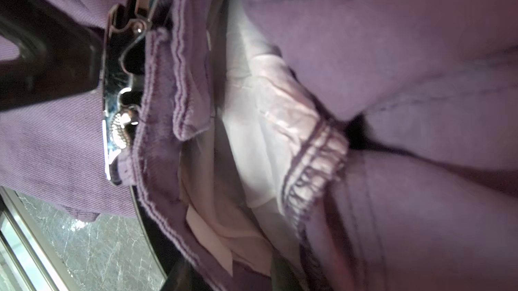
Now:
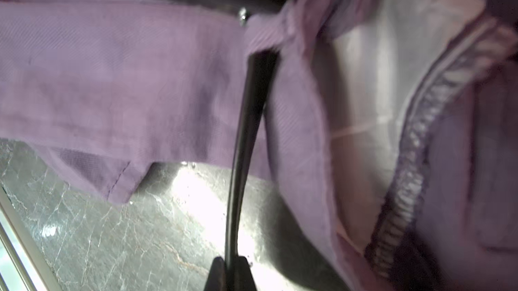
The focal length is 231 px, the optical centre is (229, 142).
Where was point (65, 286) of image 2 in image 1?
[74, 274]
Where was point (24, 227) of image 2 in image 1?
[36, 225]
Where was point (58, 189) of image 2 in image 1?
hidden
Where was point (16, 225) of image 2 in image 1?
[30, 224]
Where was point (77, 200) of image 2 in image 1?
hidden
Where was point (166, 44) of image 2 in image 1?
hidden
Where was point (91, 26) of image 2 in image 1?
hidden
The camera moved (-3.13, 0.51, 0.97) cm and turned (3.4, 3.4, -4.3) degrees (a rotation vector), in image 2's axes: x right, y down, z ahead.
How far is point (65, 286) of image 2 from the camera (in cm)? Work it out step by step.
Same point in image 1: (74, 274)
Lens distortion: small, but non-square pixels can throw off triangulation
Estimated depth ≈ 19.1 cm
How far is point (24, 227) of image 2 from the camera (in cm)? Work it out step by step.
Same point in image 1: (36, 225)
Lens distortion: small, but non-square pixels can throw off triangulation
Estimated depth ≈ 21.3 cm
